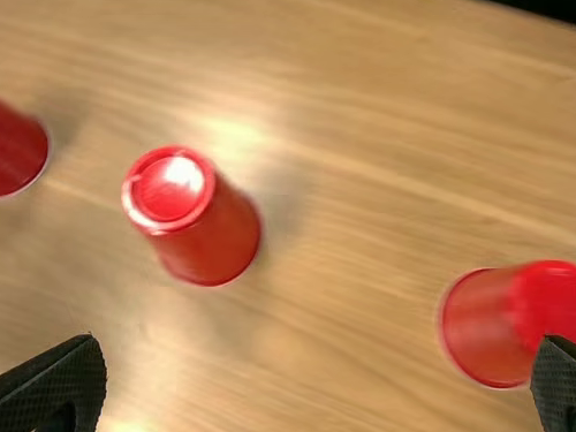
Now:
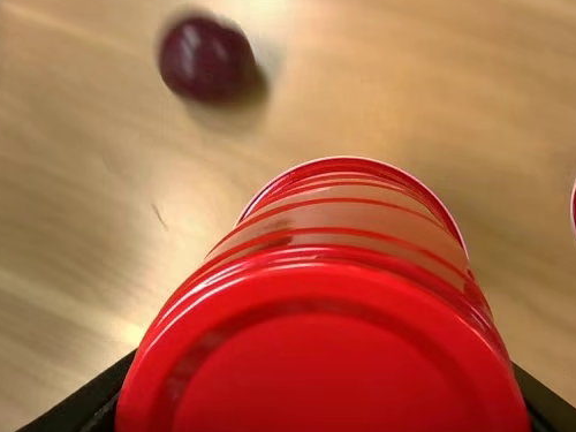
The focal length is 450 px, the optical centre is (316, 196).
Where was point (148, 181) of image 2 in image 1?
[138, 306]
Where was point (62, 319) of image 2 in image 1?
hidden
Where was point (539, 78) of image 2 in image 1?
[410, 234]
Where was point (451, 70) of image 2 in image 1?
[352, 229]
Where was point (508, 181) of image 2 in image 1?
[393, 304]
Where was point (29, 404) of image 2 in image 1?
out of view
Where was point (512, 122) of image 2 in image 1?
[394, 263]
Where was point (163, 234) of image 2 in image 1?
[146, 346]
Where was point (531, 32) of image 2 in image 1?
[404, 204]
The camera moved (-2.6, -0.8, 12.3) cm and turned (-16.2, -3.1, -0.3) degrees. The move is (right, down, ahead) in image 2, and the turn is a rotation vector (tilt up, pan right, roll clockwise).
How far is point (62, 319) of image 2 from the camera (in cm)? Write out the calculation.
Same point in image 1: hidden, so can't triangulate
Depth: about 27.4 cm
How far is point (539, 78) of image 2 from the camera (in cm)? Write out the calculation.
Same point in image 1: (410, 234)
Lens distortion: small
With the camera's turn undone = (410, 234) rotated by (16.2, 3.1, 0.3) degrees = (438, 106)
Shift in x = 438 - 539 = -101 px
Pixels from centre = 438 - 316 = 122 px
Depth = (focal length * move right - pixels from centre * move ahead) / shift = (450 * (-2.6) - 122 * 12.3) / (-101) = (-1170 - 1500.6) / (-101) = -2670.6 / (-101) = 26.4 cm
